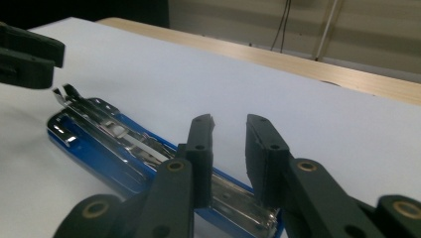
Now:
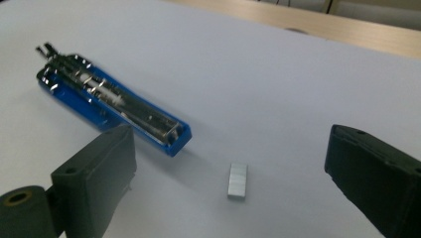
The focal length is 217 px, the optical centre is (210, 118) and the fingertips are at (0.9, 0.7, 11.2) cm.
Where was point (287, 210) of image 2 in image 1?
out of view
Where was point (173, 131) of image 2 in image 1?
[274, 220]
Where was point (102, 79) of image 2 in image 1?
[141, 134]
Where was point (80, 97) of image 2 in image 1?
[107, 154]
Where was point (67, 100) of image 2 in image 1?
[84, 157]
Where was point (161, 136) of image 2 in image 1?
[256, 226]
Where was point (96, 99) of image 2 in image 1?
[140, 161]
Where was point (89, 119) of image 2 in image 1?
[118, 185]
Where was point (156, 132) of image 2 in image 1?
[248, 220]
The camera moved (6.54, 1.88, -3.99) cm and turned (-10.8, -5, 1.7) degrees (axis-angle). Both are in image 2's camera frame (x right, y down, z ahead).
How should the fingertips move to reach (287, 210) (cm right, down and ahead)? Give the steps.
In image 1: out of view, so can't triangulate
Depth by eye ≈ 14.6 cm
Right of the camera ≈ 5.3 cm
Down from the camera ≈ 6.3 cm
Offset = (right, down, depth) − fingertips = (5.3, 6.3, 14.6) − (0.9, 0.7, 11.2) = (4.4, 5.6, 3.4) cm
Between the fingers? no
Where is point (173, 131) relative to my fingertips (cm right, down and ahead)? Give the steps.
In image 1: (274, 220)
Lens distortion: small
With the camera's turn undone = (274, 220) rotated by (10.8, 5, -1.7) degrees = (293, 174)
Shift in x = 293 − 173 = 120 px
Pixels from centre = 293 − 210 = 83 px
Depth = (focal length × move right − pixels from centre × move ahead) ÷ shift = (217 × 6.54 − 83 × (-3.99)) ÷ 120 = (1419.18 − (-331.17)) ÷ 120 = 1750.35 ÷ 120 = 14.6 cm
Right of the camera = (x − centre x) × depth ÷ focal length = (173 − 210) × 14.6 ÷ 217 = -2.5 cm
Down from the camera = (y − centre y) × depth ÷ focal length = (131 − 118) × 14.6 ÷ 217 = 0.9 cm
Offset = (right, down, depth) − fingertips = (-2.5, 0.9, 14.6) − (0.9, 0.7, 11.2) = (-3.4, 0.2, 3.4) cm
Between the fingers? no
